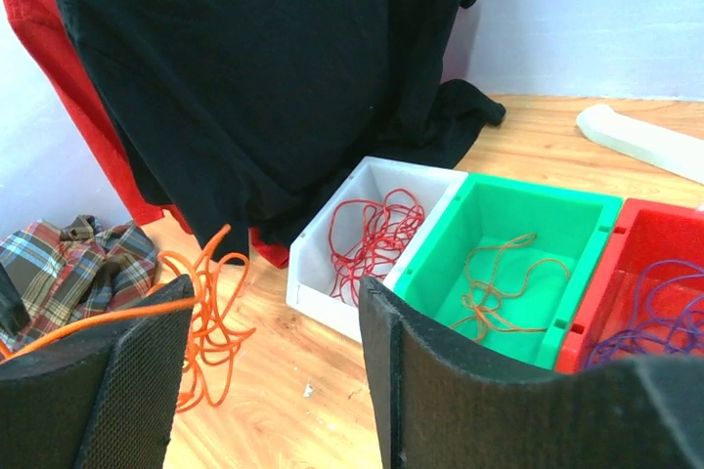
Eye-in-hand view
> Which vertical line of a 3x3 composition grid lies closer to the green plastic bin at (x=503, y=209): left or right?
right
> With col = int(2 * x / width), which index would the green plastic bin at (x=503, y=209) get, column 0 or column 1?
column 1
